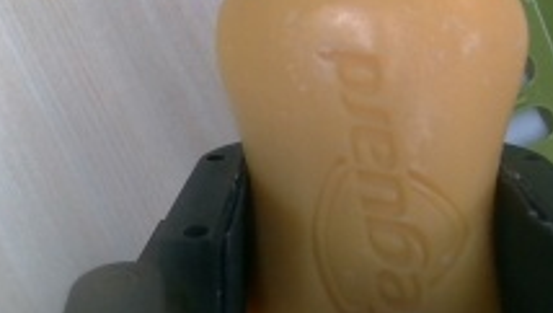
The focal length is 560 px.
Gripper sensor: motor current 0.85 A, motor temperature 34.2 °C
Along the camera's optical axis, how much farther is the surface at (40, 254) than the orange soap bar near (373, 192)? In centimeters, please.
Answer:
11.4cm.
In three-dimensional space, how far apart are the surface at (332, 53) and the surface at (96, 210)? In centimeters, please.
Answer:
13.4cm.
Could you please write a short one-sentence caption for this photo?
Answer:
An orange bar of soap sits between the black fingers of a gripper above a pale surface.
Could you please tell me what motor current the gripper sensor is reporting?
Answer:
The gripper sensor reports a motor current of 0.85 A.
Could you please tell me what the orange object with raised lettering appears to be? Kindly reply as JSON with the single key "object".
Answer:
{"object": "bar of soap"}
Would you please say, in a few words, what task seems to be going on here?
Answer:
Gripping or picking up a bar of soap
